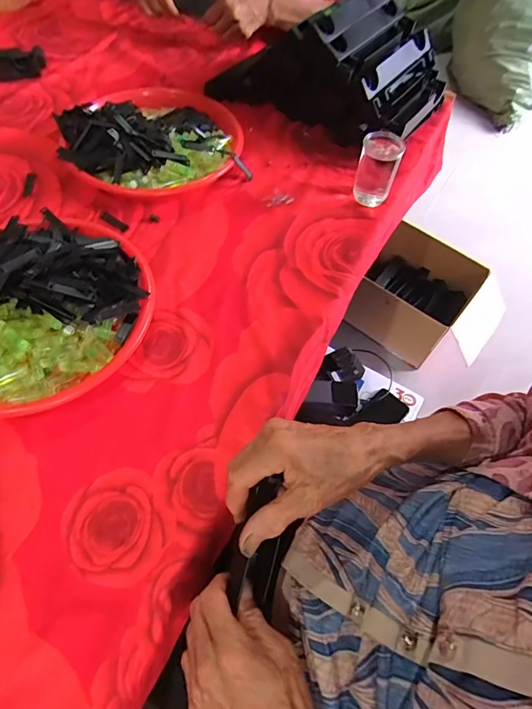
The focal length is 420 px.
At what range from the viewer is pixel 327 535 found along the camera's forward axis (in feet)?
1.18

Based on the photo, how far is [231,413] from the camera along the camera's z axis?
431 millimetres

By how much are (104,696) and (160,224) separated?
1.612 ft

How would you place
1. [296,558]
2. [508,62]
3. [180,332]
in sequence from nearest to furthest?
[296,558]
[180,332]
[508,62]

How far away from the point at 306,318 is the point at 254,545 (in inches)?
10.28

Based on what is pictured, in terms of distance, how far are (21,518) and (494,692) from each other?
1.203 ft

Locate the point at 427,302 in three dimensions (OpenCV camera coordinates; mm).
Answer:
(452, -146, 1184)

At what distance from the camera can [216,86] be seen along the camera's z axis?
0.71 metres

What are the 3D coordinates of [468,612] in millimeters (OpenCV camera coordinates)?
(113, 144, 237)

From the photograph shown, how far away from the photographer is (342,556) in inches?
13.43

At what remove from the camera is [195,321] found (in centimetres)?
48.3

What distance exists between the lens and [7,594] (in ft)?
1.13

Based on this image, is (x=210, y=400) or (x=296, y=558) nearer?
(x=296, y=558)

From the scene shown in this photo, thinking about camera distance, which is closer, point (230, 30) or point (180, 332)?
point (180, 332)

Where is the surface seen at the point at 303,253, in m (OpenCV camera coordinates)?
(0.049, -0.132, 0.551)

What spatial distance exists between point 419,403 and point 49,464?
2.458ft

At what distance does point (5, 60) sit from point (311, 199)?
22.57 inches

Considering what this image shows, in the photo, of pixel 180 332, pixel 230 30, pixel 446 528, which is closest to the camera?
pixel 446 528

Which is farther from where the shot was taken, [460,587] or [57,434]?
[57,434]

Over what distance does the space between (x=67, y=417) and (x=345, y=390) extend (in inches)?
22.67

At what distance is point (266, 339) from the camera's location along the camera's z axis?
472 mm

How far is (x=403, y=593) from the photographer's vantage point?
11.23 inches

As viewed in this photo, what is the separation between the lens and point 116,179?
0.56m
